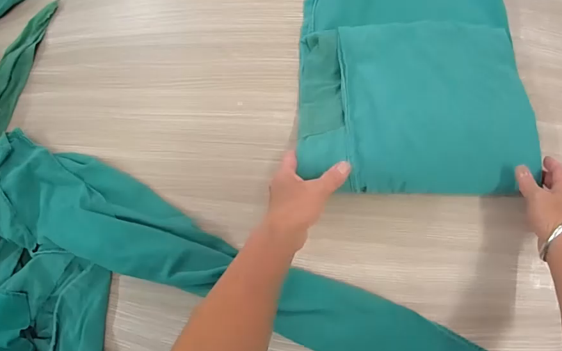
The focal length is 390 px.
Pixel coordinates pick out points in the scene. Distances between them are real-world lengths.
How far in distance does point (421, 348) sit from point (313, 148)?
0.28 m

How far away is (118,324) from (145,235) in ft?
0.52

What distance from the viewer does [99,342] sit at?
1.652ft

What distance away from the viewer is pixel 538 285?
0.42 meters

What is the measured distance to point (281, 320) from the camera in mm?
476

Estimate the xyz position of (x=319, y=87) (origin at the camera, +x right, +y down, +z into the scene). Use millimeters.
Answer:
(50, -118, 522)

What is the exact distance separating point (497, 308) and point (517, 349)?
0.07 meters

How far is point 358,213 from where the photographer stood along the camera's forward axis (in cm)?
49.6

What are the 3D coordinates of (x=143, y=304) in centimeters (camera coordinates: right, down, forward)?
(-20.5, 17.9, 52.1)

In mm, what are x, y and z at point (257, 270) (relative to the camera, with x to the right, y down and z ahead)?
(-21, 77, 317)

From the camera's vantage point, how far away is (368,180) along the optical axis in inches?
17.79

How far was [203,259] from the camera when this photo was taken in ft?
1.57

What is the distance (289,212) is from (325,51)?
257mm

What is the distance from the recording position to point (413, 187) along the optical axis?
0.45m

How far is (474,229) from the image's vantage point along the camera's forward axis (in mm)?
458

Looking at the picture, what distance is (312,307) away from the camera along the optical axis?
0.48m
